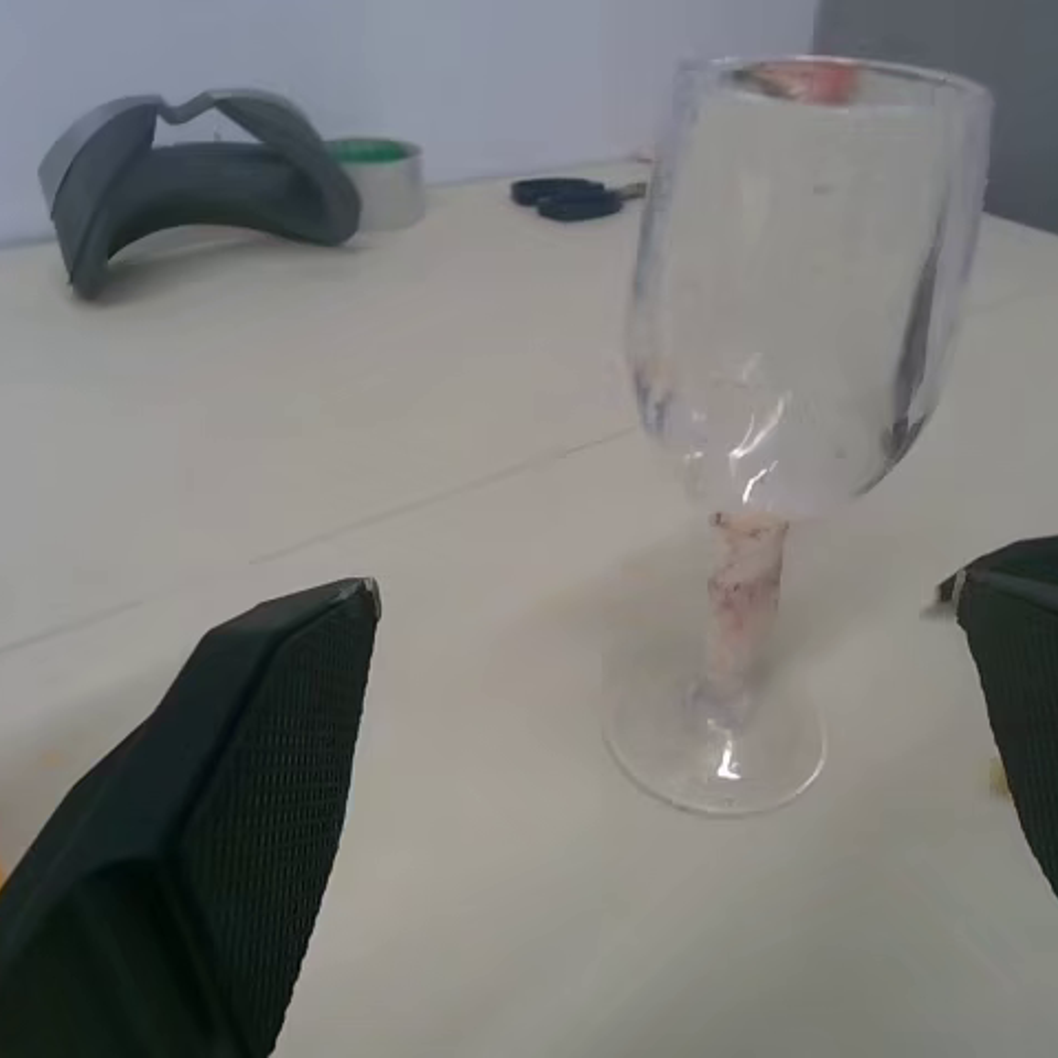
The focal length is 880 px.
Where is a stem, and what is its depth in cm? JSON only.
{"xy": [746, 574], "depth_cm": 22.7}
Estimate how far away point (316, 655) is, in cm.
8.2
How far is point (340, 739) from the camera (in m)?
0.088
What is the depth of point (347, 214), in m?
0.529
